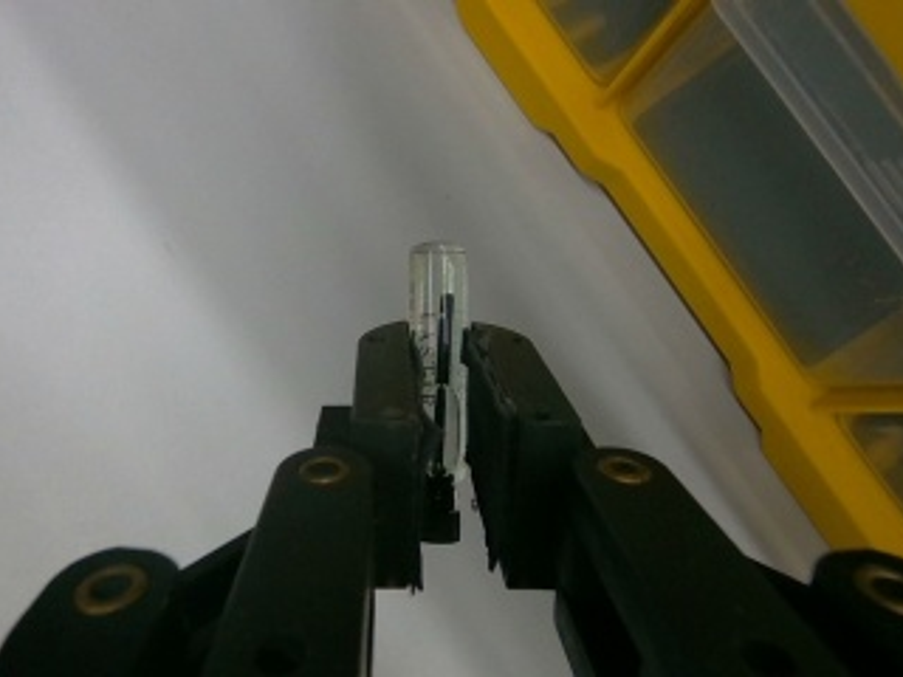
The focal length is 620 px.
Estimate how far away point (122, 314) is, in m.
0.207
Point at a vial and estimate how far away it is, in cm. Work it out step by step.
Pixel: (435, 258)
Edge pixels: (438, 244), (438, 472)
Span in pixels = 472 − 244 = 228 px
True span ≈ 3.3 cm
Distance from the camera = focal length × true span ÷ span in pixels = 620 × 3.3 ÷ 228 = 9.0 cm
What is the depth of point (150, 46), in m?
0.220
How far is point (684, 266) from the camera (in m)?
0.202
